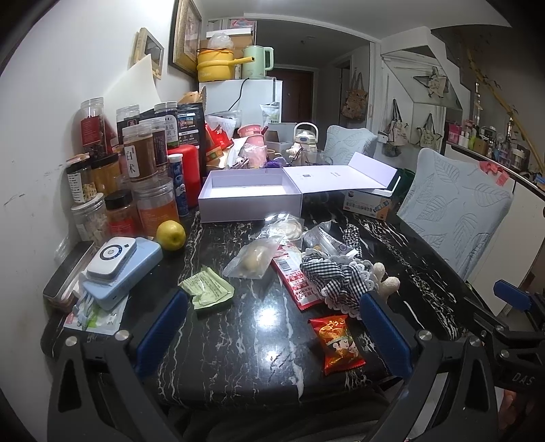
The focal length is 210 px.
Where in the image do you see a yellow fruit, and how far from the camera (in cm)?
[170, 234], 32.6 cm

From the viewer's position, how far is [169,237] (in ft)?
1.07

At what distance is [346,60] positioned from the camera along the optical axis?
2092mm

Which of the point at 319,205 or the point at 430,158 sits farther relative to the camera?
the point at 430,158

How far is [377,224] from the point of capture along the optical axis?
0.46 m

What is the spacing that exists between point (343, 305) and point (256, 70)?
1328 millimetres

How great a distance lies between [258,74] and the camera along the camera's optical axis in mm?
1020

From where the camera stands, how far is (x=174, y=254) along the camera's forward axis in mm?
346

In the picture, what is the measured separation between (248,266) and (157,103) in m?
0.72

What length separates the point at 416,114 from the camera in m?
1.77

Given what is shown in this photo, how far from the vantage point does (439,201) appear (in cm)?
56.0

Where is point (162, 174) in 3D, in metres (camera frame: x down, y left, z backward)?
(-0.118, 0.232, -0.394)

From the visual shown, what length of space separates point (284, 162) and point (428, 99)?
8.377ft

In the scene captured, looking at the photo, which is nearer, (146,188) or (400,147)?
(146,188)

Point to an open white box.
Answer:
[248,195]

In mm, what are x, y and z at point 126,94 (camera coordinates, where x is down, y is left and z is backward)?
(-383, 409, -389)

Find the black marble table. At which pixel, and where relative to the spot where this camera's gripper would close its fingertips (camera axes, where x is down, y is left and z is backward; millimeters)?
[238,326], offset (82, 39, -102)

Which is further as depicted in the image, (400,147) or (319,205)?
(400,147)

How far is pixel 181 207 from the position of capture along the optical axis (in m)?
0.46

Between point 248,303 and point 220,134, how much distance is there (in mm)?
655
